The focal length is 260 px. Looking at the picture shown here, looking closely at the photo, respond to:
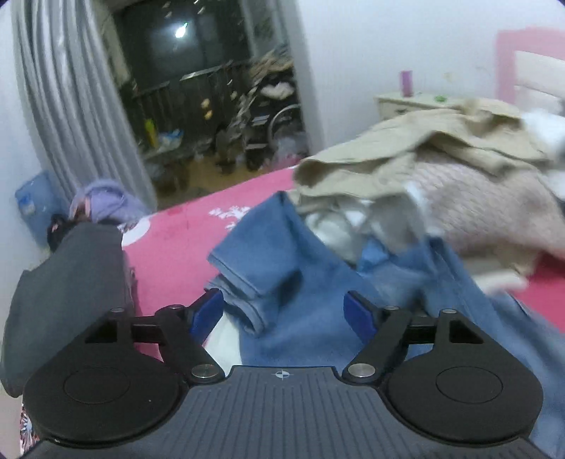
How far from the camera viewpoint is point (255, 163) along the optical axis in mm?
2171

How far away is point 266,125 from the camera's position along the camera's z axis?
1.955 meters

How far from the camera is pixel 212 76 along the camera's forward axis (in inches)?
105.06

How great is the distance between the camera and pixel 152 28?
2111 millimetres

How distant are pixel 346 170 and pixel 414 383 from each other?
31.5cm

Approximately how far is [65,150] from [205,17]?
8.153 ft

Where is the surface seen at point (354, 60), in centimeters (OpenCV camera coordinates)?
(45.5, -111.7, 139.9)

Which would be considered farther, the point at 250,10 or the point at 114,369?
the point at 250,10

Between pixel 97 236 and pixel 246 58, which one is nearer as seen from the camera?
pixel 97 236

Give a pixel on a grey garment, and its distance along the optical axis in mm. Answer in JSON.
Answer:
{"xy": [70, 282], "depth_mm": 293}

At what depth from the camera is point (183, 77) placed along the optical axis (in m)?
2.562

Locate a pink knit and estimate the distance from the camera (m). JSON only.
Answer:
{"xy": [487, 208], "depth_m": 0.266}

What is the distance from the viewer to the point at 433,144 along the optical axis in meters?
0.296

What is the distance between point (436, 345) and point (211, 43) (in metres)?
3.474

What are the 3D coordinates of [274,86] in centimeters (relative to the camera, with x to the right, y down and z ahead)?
(-6.9, -110.5, 177.8)

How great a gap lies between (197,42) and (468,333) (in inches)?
136.76

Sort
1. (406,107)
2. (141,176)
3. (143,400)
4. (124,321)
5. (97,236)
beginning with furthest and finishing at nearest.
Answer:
(141,176)
(406,107)
(97,236)
(124,321)
(143,400)

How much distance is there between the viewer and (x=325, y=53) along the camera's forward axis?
1.357 m

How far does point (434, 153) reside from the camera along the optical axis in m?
0.297
